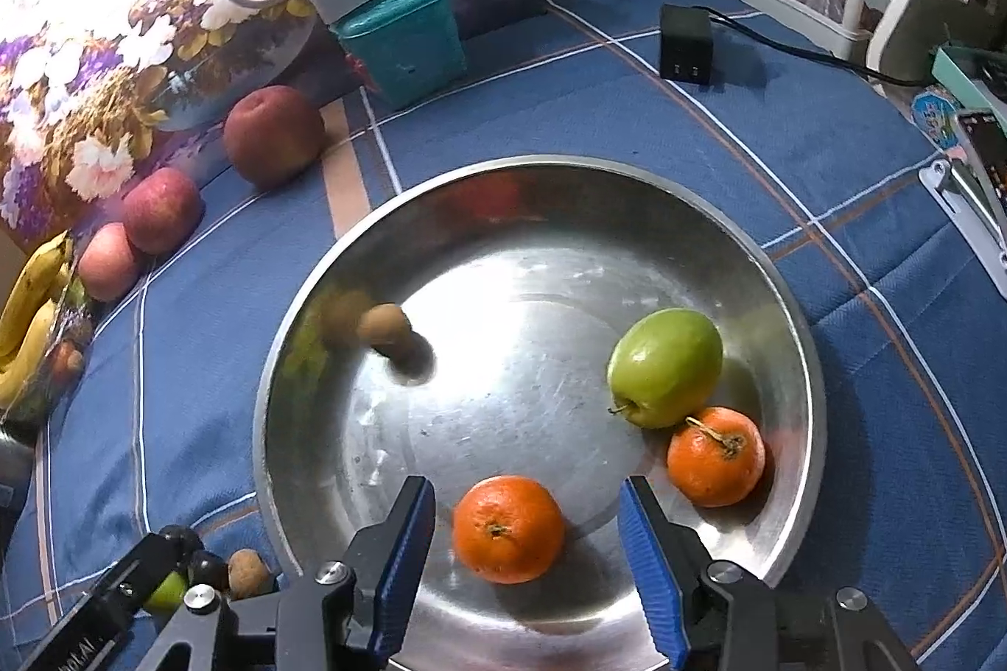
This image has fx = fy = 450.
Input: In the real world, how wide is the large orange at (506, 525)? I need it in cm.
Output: Just about 3.9 centimeters.
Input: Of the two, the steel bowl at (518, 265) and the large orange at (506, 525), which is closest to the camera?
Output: The large orange is nearer the lens.
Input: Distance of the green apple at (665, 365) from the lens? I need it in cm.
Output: 15.1 centimeters.
